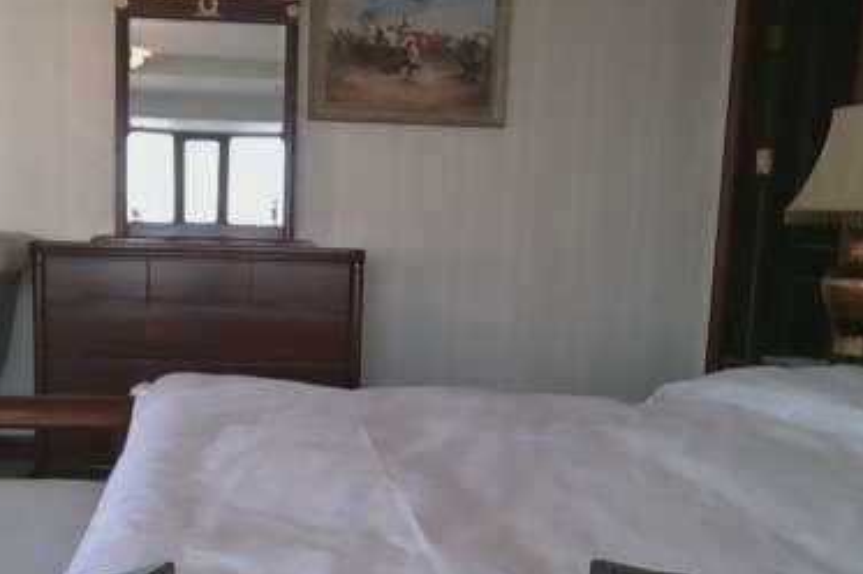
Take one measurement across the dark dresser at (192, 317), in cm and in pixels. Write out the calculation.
Physical span ≈ 112.3 cm
Edge pixels: (35, 317), (359, 317)
Apparent span = 359 − 35 = 324 px
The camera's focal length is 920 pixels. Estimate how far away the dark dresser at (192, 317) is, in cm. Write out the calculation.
Depth = focal length × physical span ÷ apparent span = 920 × 112.3 ÷ 324 = 318.9 cm
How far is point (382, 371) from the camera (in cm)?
378.1
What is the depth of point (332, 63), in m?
3.58
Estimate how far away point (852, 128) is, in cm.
249.0
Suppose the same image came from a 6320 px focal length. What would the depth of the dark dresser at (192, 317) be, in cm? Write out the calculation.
Depth = focal length × physical span ÷ apparent span = 6320 × 112.3 ÷ 324 = 2190.5 cm
